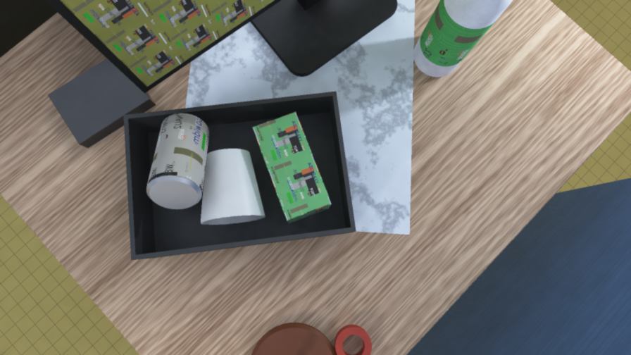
The cup at [230, 189] lies at roughly 21.0 in from the camera.
From the surface at [167, 108] to the cup at [230, 189] it is 8.2 in.
The can at [179, 162] has a depth from the camera of 19.5 in.
The image puts the box at [98, 102] at a depth of 24.2 in.
